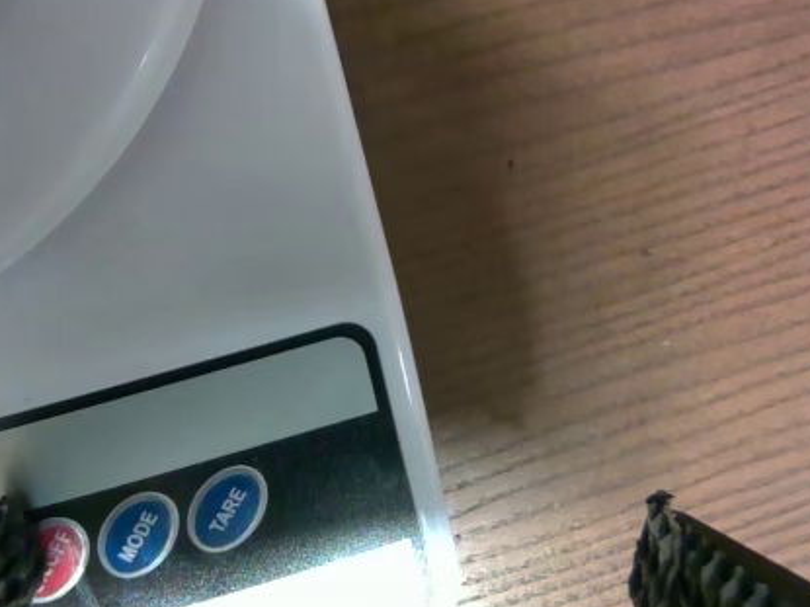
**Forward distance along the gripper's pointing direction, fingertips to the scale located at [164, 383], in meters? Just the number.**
0.009

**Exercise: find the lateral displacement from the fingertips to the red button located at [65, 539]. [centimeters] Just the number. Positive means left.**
4.1

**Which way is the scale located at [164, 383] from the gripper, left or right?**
left

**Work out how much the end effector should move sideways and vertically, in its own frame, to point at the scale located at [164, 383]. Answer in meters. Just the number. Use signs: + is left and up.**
(0.025, 0.023)

